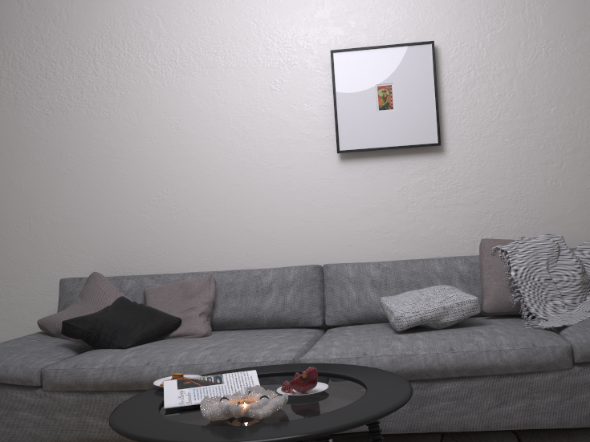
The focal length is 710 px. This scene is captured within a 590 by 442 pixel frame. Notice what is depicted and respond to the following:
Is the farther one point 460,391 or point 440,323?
point 440,323

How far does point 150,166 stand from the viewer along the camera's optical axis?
423 cm

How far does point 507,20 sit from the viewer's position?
151 inches

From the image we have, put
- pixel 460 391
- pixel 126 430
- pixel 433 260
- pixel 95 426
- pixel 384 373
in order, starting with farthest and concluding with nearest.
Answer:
pixel 433 260
pixel 95 426
pixel 460 391
pixel 384 373
pixel 126 430

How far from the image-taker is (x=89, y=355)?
10.6ft

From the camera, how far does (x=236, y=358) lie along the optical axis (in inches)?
118

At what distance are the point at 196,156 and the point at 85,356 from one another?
1412 millimetres

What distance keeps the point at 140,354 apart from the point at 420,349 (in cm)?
122

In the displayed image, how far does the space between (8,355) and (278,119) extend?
185 centimetres

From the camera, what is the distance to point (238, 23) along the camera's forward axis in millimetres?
4119

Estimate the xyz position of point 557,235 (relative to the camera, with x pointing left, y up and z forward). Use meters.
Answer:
(-1.31, -0.07, 3.45)

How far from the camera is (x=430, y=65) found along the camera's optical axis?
12.6 ft

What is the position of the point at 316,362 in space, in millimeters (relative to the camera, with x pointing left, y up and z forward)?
(-89, -574, 2891)

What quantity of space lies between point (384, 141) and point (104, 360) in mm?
1842

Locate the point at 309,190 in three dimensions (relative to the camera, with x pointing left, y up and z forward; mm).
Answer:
(-84, 174, 4057)

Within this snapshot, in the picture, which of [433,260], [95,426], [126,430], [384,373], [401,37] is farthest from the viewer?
[401,37]

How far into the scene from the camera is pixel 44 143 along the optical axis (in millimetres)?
4353

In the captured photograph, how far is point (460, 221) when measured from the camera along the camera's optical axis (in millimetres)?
3897

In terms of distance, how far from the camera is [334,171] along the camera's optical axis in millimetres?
4027

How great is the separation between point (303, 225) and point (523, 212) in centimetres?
124

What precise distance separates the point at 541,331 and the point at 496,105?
144 centimetres

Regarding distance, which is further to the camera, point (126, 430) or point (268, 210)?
point (268, 210)

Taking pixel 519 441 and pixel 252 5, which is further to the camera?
pixel 252 5
